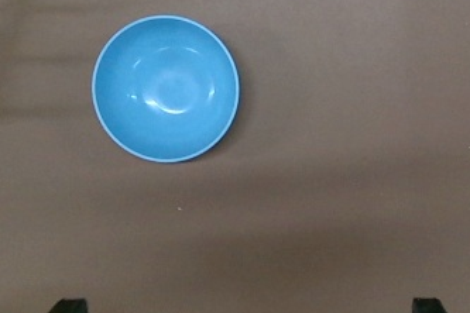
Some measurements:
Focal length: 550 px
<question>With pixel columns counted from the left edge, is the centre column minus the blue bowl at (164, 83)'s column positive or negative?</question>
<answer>Positive</answer>
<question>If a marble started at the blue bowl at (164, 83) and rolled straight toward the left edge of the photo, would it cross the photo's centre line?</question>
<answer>No</answer>
